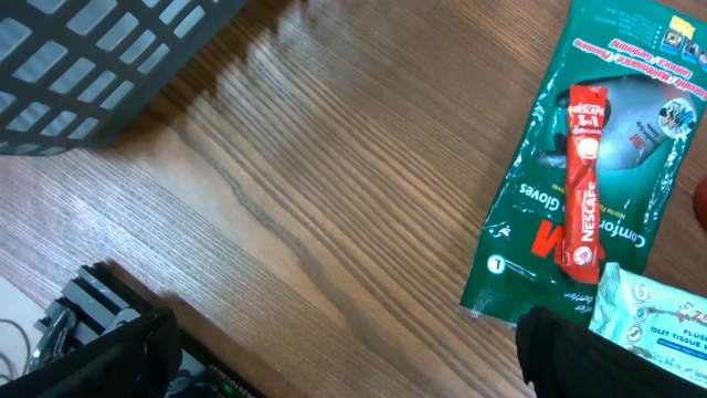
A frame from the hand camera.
Relative to the claw's center line in the wrist camera, how far up or down is the packet located at (632, 45)? A rough figure will do. 58 millimeters up
Relative to the claw's center line in the wrist camera, how far up or down is the red coffee stick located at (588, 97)? A rough figure will do. 20 millimeters up
The pale tissue pack right of the gripper? Yes
